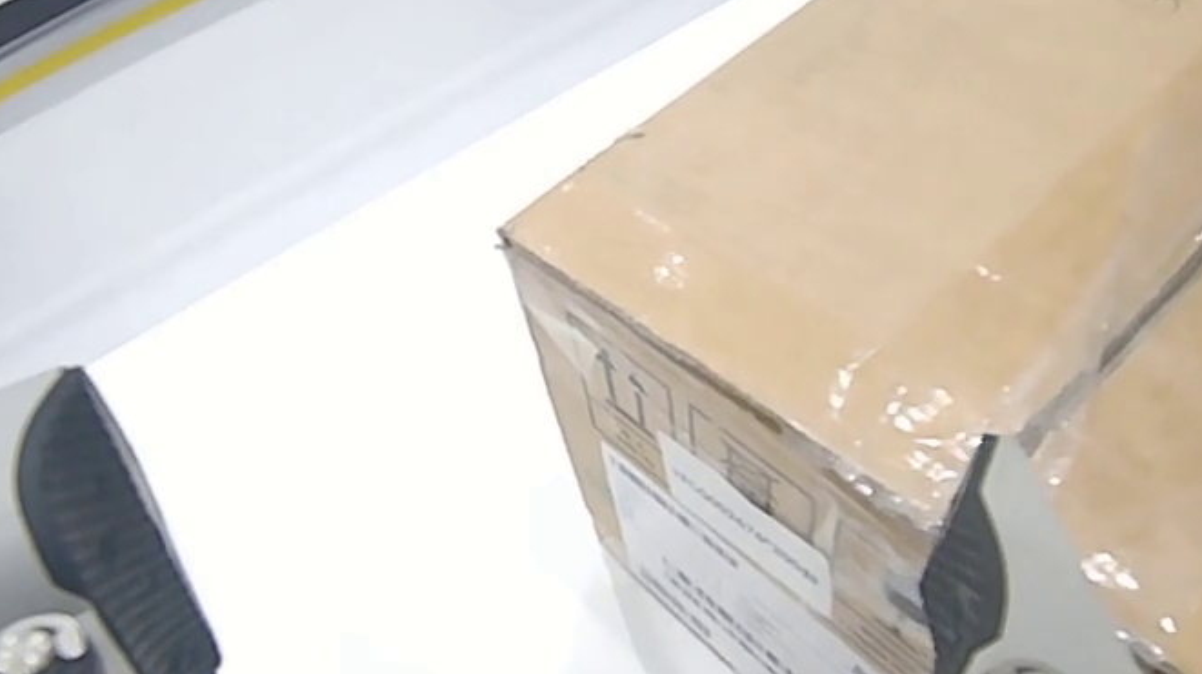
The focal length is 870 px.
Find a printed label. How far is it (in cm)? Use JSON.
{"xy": [697, 482], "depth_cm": 20.3}
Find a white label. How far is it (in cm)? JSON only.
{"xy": [801, 669], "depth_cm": 23.0}
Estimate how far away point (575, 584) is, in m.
0.326
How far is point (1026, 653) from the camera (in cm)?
8.9
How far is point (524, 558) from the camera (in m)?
0.336
